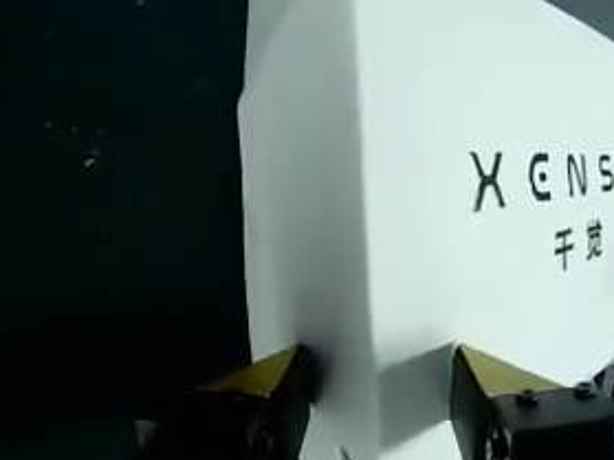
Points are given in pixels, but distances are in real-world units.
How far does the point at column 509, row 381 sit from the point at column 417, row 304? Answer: 1.1 in.
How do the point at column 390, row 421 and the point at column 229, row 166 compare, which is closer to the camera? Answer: The point at column 390, row 421.
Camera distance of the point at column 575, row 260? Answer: 5.7 in.
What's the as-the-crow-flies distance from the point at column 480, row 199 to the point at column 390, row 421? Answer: 2.4 in.
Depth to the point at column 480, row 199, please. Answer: 4.5 in.
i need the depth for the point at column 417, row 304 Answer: 4.2 in.
